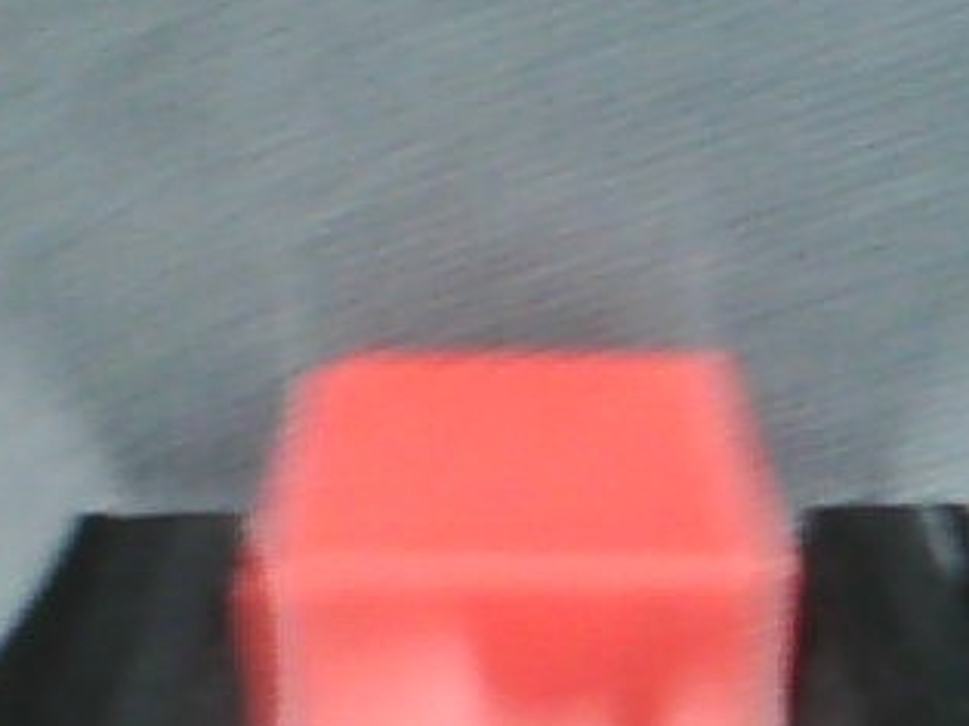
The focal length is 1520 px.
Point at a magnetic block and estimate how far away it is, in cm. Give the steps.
Pixel: (519, 573)
Opposite edges: (248, 662), (785, 662)
Size in pixels = 785 − 248 = 537 px
True size ≈ 3.5 cm
Depth = focal length × true size / size in pixels = 1520 × 3.5 / 537 = 9.9 cm
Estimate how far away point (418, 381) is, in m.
0.127
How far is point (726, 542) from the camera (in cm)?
10.0
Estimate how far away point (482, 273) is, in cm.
12.9
